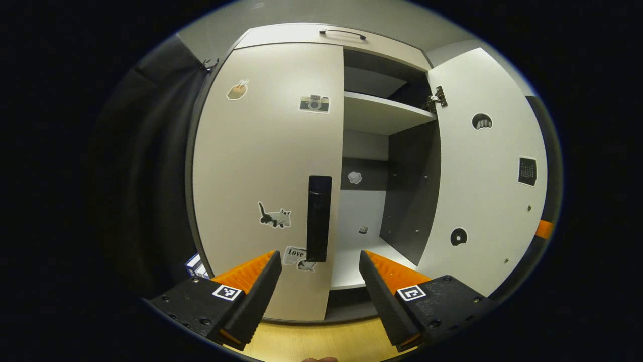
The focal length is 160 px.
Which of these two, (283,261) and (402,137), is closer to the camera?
(283,261)

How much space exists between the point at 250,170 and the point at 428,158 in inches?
15.27

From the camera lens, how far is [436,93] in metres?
0.25

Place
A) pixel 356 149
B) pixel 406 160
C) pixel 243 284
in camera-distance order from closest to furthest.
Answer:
pixel 243 284, pixel 406 160, pixel 356 149

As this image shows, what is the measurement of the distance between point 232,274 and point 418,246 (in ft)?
1.39

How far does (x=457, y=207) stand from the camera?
229 mm

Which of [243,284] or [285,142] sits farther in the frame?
[285,142]

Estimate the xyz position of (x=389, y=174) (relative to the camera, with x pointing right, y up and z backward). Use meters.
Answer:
(0.229, 0.034, -0.520)

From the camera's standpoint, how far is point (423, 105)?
12.45 inches

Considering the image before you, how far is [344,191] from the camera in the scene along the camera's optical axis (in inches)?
20.29

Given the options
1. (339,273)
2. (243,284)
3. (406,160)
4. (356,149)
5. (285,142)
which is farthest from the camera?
(356,149)

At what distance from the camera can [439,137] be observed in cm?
28.4

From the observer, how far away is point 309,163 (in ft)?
0.76

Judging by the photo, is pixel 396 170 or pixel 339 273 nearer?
pixel 339 273

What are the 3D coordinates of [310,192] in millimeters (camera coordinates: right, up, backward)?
(-15, -14, -202)

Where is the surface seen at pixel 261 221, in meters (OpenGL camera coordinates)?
(-0.097, -0.070, -0.236)

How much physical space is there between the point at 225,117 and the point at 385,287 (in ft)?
1.04

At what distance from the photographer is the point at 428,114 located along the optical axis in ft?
0.94

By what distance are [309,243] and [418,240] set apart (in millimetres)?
313

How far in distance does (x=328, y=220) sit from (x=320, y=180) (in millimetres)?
63

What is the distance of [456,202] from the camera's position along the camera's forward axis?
0.769 ft

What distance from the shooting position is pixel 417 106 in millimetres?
343

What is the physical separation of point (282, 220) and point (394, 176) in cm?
39.9
